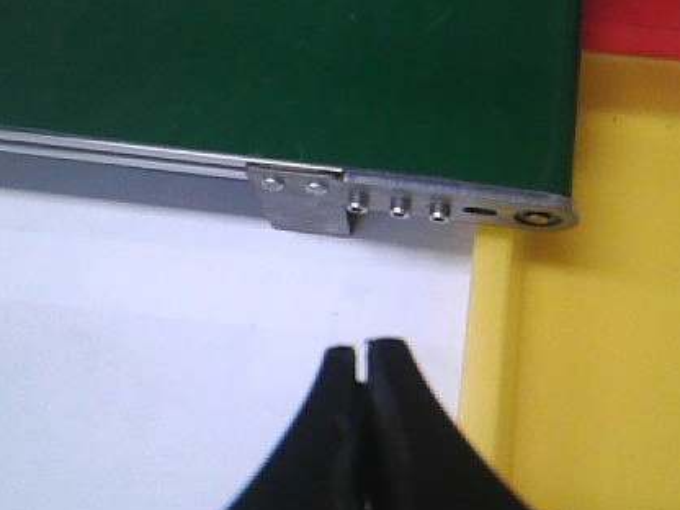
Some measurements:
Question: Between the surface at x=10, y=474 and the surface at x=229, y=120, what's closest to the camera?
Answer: The surface at x=229, y=120

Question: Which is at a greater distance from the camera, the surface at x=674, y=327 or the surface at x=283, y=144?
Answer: The surface at x=674, y=327

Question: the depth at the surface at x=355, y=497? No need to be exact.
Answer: 0.08m

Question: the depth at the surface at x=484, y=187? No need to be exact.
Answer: 0.27m

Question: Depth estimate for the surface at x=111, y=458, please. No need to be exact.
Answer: 0.32m

